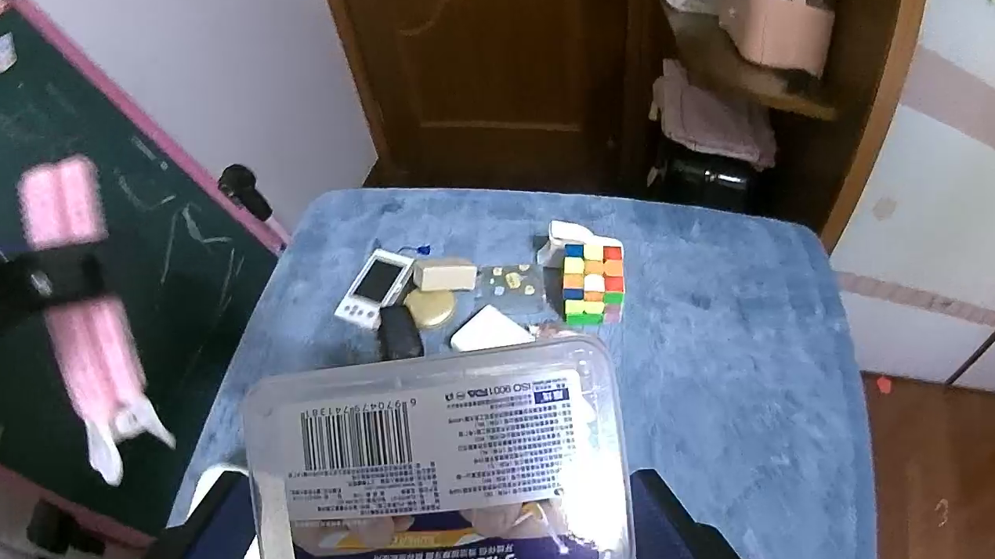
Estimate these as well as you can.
[request] gripper aperture needed for the barcode label near [349, 439] in cm?
[reply] Roughly 1.3 centimetres.
[request] Where along the depth axis is the barcode label near [349, 439], counting from the camera in cm?
[reply] Roughly 9.8 centimetres.
[request] Please compute the straight-line distance between the barcode label near [349, 439] and the blue fuzzy cloth near [732, 348]. Give it in cm.
[reply] Roughly 41.1 centimetres.
[request] Guess how far the blue fuzzy cloth near [732, 348] is from the lens. Give it in cm.
[reply] Roughly 39.1 centimetres.
